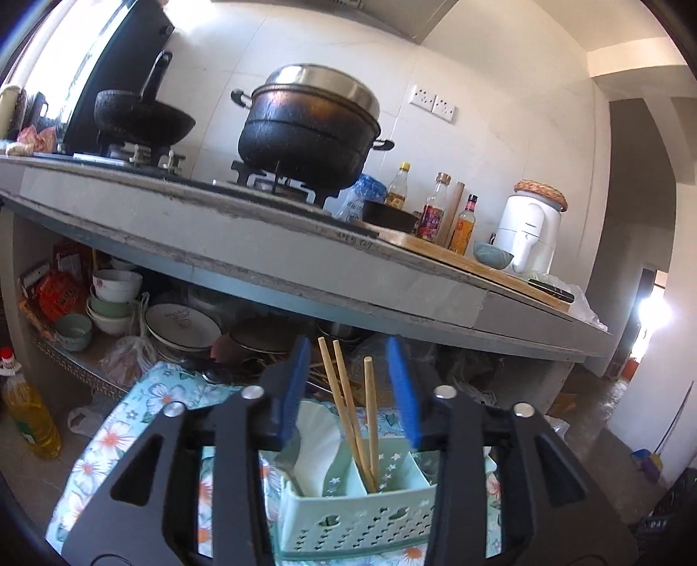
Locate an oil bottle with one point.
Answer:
[26, 418]

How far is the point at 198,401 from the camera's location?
12.19 inches

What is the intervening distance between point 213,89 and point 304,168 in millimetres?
633

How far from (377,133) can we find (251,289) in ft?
1.339

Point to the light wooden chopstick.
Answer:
(370, 418)

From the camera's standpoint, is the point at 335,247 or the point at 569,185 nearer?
the point at 335,247

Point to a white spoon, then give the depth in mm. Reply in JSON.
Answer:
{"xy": [318, 440], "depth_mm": 190}

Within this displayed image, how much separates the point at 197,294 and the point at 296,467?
0.639 meters

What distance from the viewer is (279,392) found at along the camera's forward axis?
0.079 m

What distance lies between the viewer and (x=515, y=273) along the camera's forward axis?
2.280 feet

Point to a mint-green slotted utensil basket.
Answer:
[357,518]

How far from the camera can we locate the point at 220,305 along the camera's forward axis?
66.4cm

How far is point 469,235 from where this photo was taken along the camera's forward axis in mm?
852

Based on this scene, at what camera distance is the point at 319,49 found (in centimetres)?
67.8

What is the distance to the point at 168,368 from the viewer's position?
0.348 metres

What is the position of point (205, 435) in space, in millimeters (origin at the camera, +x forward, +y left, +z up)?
(62, 44, -48)

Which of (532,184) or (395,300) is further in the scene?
(532,184)

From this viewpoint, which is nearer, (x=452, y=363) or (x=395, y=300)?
(x=395, y=300)

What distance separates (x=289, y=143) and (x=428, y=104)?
66.8 centimetres

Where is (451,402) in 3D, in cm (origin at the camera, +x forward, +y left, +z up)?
(7.3, -3.1, -3.9)

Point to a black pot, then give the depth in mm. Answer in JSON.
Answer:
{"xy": [309, 131], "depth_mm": 400}

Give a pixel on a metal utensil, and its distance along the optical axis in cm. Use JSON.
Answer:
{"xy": [290, 457], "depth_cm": 17.1}

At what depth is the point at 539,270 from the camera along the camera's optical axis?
2.327 ft
